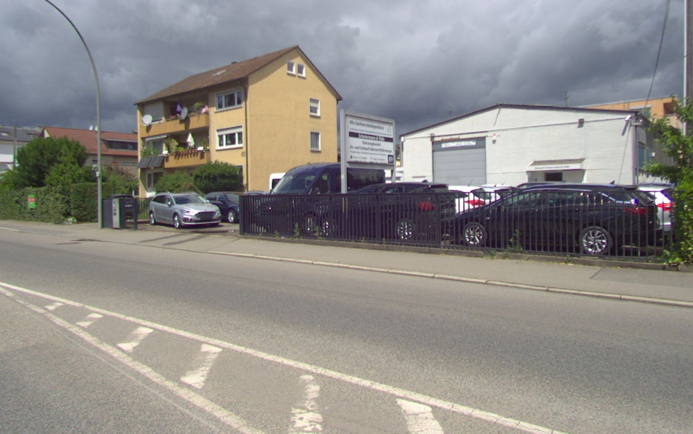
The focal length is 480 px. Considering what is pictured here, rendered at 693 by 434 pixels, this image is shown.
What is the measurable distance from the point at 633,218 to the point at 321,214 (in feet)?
24.6

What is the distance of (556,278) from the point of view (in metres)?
8.39

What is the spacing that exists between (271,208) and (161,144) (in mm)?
28926

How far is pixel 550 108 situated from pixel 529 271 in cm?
2341

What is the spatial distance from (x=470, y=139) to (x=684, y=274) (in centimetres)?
2525

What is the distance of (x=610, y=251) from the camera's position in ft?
32.2

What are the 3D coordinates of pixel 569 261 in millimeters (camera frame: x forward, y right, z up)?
(9559, 4355, -833)

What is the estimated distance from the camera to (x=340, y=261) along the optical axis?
10697 millimetres

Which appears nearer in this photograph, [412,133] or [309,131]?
[412,133]

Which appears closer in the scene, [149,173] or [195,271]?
[195,271]

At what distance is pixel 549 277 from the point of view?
8.51m

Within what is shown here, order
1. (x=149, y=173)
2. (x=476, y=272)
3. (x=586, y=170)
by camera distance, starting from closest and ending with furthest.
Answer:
(x=476, y=272)
(x=586, y=170)
(x=149, y=173)

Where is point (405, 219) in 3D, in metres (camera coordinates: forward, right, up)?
(11.91, 1.45, -0.05)

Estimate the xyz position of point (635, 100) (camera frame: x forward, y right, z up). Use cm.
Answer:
(4897, 2943, 1154)

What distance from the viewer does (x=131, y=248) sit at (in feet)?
49.6

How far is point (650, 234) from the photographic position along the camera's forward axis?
8725mm

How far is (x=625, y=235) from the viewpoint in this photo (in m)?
9.57

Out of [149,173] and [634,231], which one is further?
[149,173]

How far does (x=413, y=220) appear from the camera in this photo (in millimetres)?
11790

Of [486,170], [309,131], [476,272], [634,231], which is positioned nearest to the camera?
[476,272]

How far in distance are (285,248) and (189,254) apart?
8.56 feet

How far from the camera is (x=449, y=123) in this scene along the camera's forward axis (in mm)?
33376

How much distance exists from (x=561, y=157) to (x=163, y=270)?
25.7 meters
